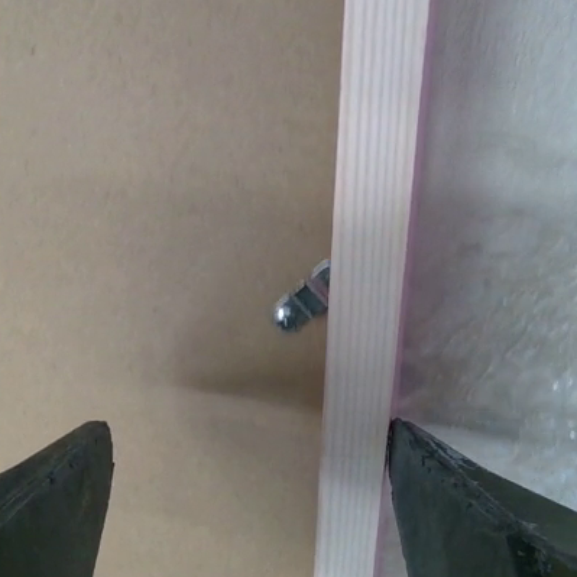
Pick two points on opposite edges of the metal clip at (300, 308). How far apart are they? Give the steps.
Real size ≈ 1.8 cm
Opposite edges: (279, 328), (329, 282)
Apparent size = √((329 − 279)² + (328 − 282)²) = 68 px
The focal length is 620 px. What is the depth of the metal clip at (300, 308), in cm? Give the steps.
Distance = focal length × real size ÷ apparent size = 620 × 1.8 ÷ 68 = 16.4 cm
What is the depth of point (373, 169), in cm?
13.7
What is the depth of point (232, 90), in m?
0.146
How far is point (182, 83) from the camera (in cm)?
14.9
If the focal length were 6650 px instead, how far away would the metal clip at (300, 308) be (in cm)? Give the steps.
Distance = focal length × real size ÷ apparent size = 6650 × 1.8 ÷ 68 = 176.0 cm
